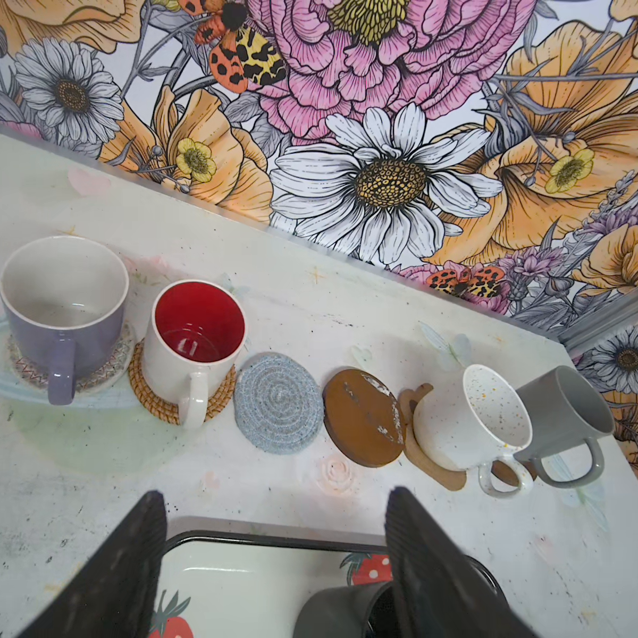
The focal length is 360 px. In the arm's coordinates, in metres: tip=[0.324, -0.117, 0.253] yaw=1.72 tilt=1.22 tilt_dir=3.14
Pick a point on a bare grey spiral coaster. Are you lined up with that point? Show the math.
Bare grey spiral coaster: pixel (278, 402)
Spot straight below the gripper: (143, 602)
Gap right in the image ≈ 0.102 m
Gap up in the image ≈ 0.164 m
Image right, in the arm's axes = (cos(yaw), sin(yaw)) = (cos(1.72), sin(1.72)) = (-0.149, 0.989)
Image up, in the arm's axes = (-sin(yaw), cos(yaw)) = (-0.989, -0.149)
Move = gap right · image right + gap up · image up = 0.102 · (-0.149, 0.989) + 0.164 · (-0.989, -0.149) = (-0.177, 0.076) m
Goal = tip + move = (0.324, -0.117) + (-0.177, 0.076) = (0.147, -0.041) m
Length of the move = √((-0.177)² + 0.076²) = 0.193 m
Lined up (within 0.02 m)? 0.193 ≥ 0.02, so no
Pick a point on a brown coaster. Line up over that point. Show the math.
Brown coaster: pixel (165, 410)
Spot straight below the gripper: (143, 602)
Gap right in the image ≈ -0.012 m, after correcting for the viewing angle (in raw pixels, the point is right of the landing spot)
Gap up in the image ≈ 0.133 m
Image right, in the arm's axes = (cos(yaw), sin(yaw)) = (cos(1.72), sin(1.72)) = (-0.149, 0.989)
Image up, in the arm's axes = (-sin(yaw), cos(yaw)) = (-0.989, -0.149)
Move = gap right · image right + gap up · image up = -0.012 · (-0.149, 0.989) + 0.133 · (-0.989, -0.149) = (-0.130, -0.032) m
Goal = tip + move = (0.324, -0.117) + (-0.130, -0.032) = (0.194, -0.149) m
Length of the move = √((-0.130)² + (-0.032)²) = 0.134 m
Lined up before moving (within 0.02 m)? 0.134 ≥ 0.02, so no
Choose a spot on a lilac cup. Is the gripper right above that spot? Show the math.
Lilac cup: pixel (63, 275)
Spot straight below the gripper: (143, 602)
Gap right in the image ≈ -0.126 m
Gap up in the image ≈ 0.209 m
Image right, in the arm's axes = (cos(yaw), sin(yaw)) = (cos(1.72), sin(1.72)) = (-0.149, 0.989)
Image up, in the arm's axes = (-sin(yaw), cos(yaw)) = (-0.989, -0.149)
Move = gap right · image right + gap up · image up = -0.126 · (-0.149, 0.989) + 0.209 · (-0.989, -0.149) = (-0.188, -0.156) m
Goal = tip + move = (0.324, -0.117) + (-0.188, -0.156) = (0.136, -0.273) m
Length of the move = √((-0.188)² + (-0.156)²) = 0.244 m
Lined up (within 0.02 m)? 0.244 ≥ 0.02, so no
